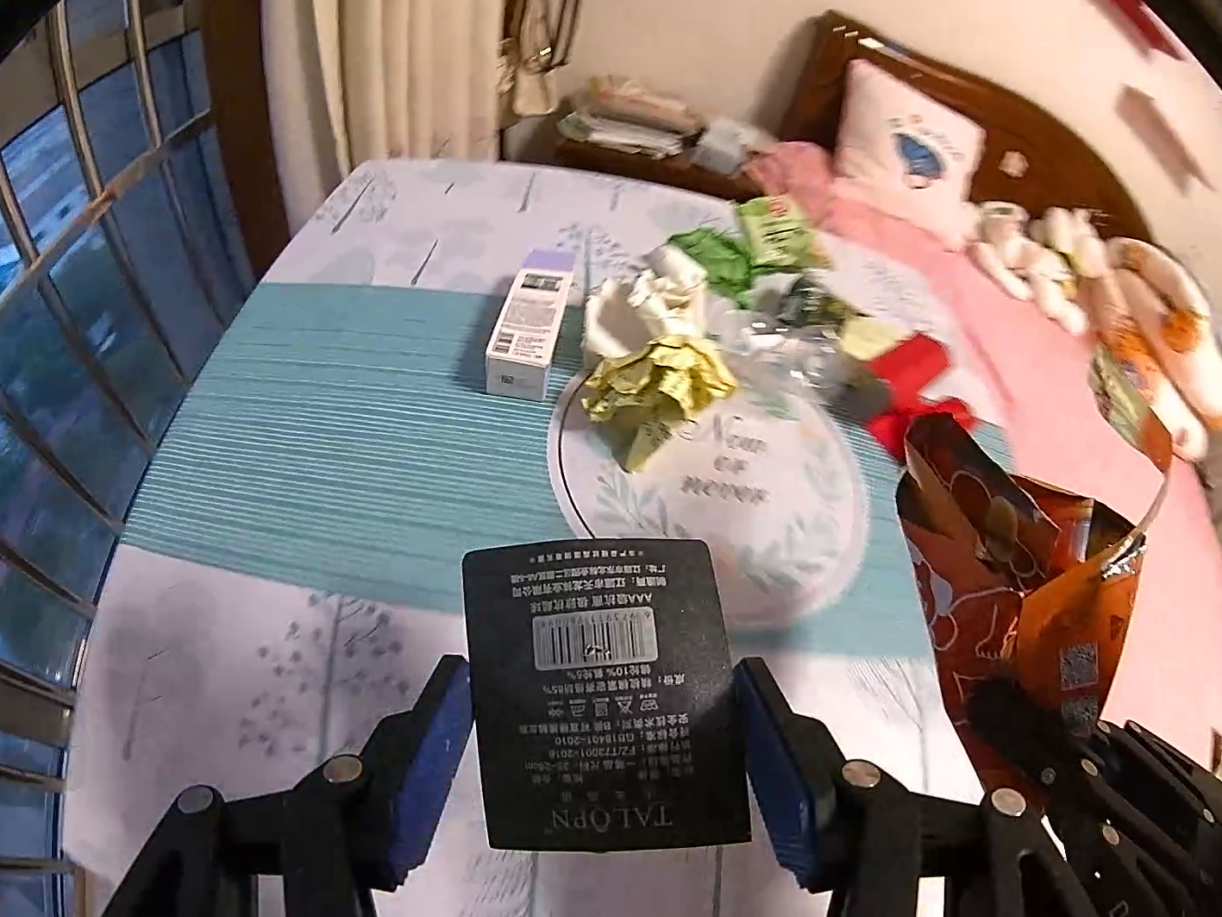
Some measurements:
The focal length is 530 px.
Operator: In a horizontally flipped copy of this photo, is the orange wrapper to the right or left of the black card at 608,727?
Robot: left
Operator: If the orange wrapper and the black card at 608,727 traded places in a tray, with the black card at 608,727 moving to where the orange wrapper is, which way in the image would the black card at 608,727 move, left or right?
Robot: right
